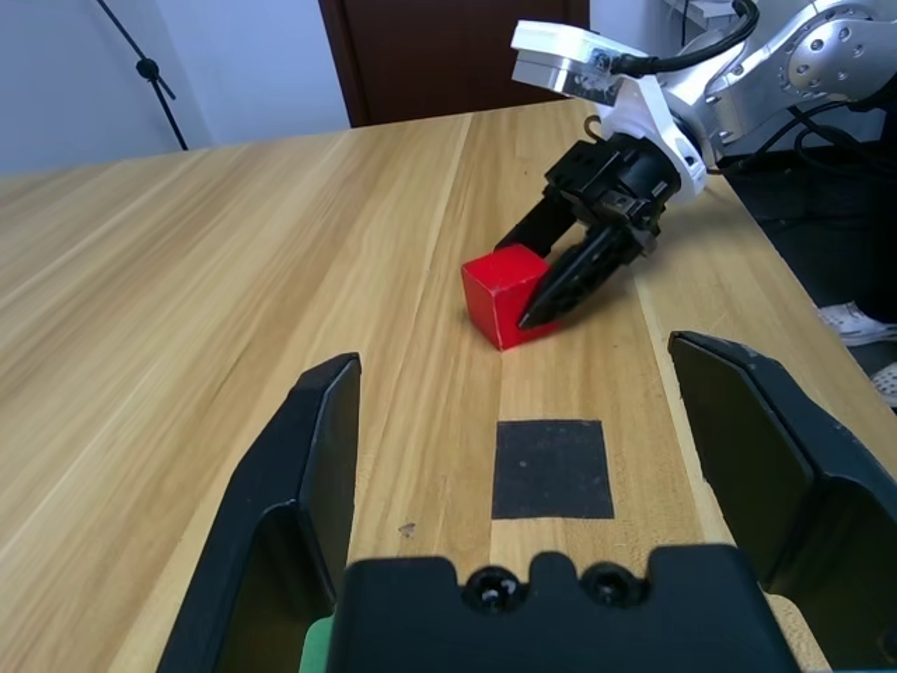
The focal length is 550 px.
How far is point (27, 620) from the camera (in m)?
0.220
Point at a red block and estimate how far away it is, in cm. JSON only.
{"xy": [499, 279], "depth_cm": 30.3}
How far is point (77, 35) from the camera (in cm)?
139.5
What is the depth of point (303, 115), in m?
1.874
